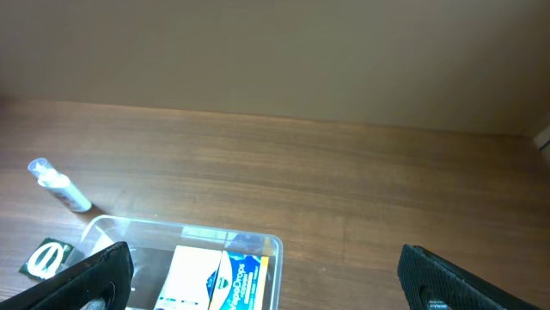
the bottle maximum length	14 centimeters
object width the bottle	4 centimeters
